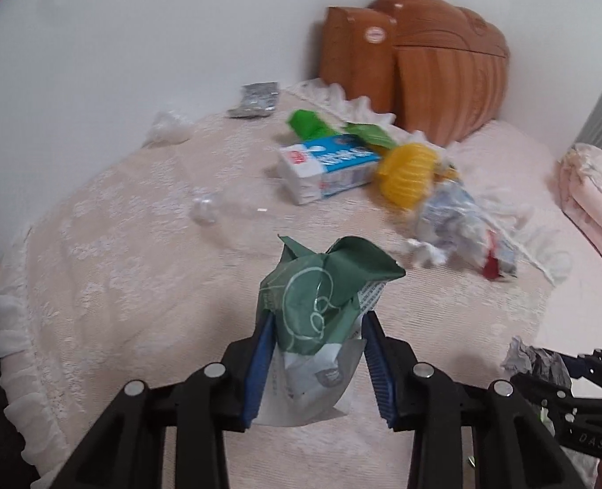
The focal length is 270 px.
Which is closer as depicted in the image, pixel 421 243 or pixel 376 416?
pixel 376 416

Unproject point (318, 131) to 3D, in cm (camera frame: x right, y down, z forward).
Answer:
(2.2, -15.5, 35.1)

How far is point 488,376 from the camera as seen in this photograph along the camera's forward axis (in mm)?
199

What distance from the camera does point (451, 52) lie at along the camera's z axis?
574 mm

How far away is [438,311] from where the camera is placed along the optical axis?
0.24 meters

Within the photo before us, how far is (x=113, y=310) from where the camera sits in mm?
239

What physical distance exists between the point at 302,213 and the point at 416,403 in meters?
0.27

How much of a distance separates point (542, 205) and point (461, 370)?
3.621ft

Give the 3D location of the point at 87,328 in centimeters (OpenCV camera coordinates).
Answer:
(-23.9, 8.8, 22.4)

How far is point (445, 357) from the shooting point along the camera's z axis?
0.22m

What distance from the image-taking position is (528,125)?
3.805 ft

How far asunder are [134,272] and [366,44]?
52.6 centimetres

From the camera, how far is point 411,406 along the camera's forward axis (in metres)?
0.06

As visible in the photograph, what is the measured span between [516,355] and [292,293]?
21.2 centimetres

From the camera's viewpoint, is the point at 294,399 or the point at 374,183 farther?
the point at 374,183

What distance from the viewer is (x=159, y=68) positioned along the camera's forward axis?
308mm

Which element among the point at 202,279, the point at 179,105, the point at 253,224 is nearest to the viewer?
the point at 202,279
